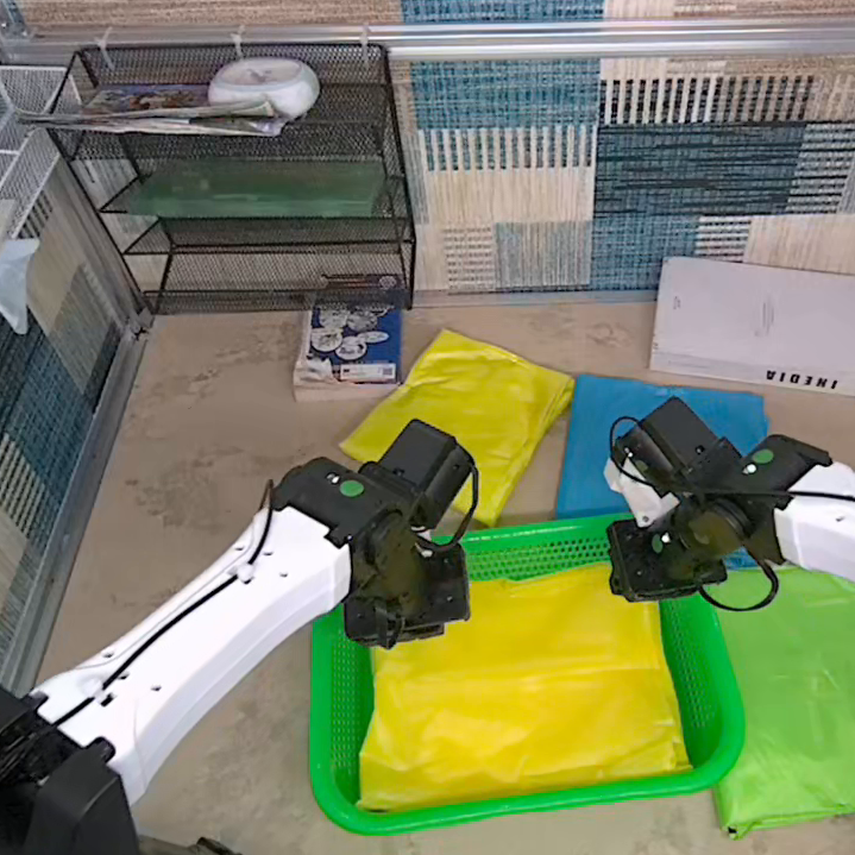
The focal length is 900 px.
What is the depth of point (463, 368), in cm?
112.0
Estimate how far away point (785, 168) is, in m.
1.13
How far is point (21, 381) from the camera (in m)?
1.01
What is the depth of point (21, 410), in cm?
100.6
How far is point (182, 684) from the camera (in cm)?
45.8
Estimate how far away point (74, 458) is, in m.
1.12
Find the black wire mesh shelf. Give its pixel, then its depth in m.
(316, 207), 0.956 m
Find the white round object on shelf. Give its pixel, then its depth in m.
(290, 87), 0.897 m
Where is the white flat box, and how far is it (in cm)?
(794, 329), 114.7 cm
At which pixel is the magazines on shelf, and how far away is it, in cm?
(148, 108), 94.3 cm
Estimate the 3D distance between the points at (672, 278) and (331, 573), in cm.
77.8
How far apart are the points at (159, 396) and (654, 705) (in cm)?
71.5
